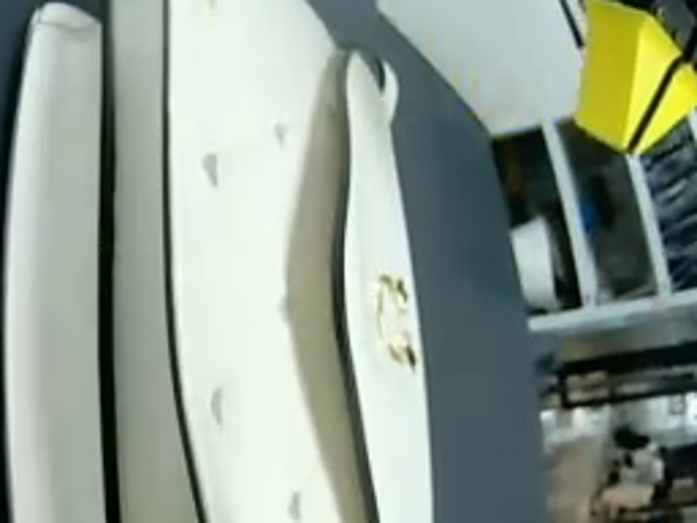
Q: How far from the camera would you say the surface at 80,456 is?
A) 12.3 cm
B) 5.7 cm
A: A)
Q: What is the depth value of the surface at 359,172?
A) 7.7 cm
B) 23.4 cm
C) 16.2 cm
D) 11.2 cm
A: C)
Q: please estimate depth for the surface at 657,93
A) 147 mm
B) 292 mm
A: A)
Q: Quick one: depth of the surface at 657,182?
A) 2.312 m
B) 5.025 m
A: A)
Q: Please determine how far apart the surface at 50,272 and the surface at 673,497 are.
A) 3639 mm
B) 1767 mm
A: A)
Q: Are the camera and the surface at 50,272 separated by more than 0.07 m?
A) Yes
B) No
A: A)
